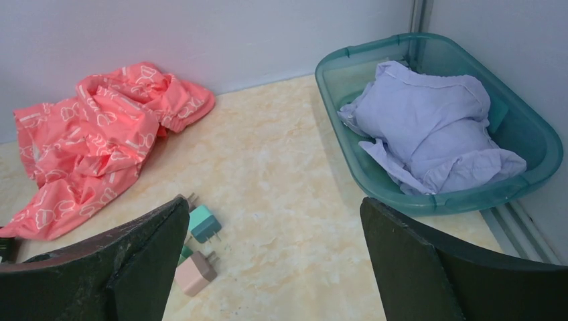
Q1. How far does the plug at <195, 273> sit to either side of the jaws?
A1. left 11.3 cm

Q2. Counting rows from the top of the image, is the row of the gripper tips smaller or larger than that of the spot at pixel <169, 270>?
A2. smaller

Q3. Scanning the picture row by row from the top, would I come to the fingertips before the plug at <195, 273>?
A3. yes

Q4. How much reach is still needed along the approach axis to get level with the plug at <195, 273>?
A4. about 5.4 cm

